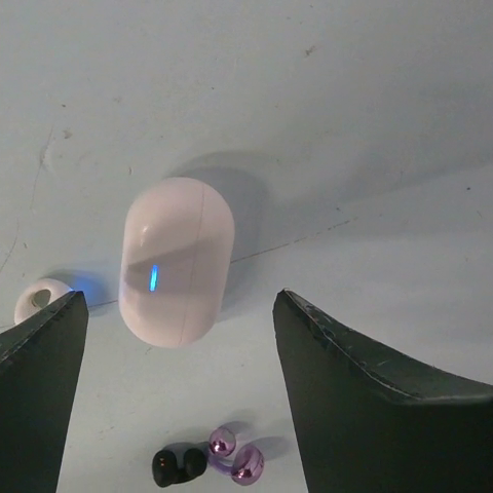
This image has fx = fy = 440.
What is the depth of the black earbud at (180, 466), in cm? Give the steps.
Real span ≈ 2.6 cm
Opposite edges: (152, 469), (206, 465)
Apparent span = sqrt((206 - 152)^2 + (469 - 465)^2) = 54 px
Depth = focal length * real span / apparent span = 440 * 2.6 / 54 = 21.2 cm
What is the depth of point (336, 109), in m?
0.157
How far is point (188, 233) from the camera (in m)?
0.157
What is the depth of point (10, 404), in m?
0.082
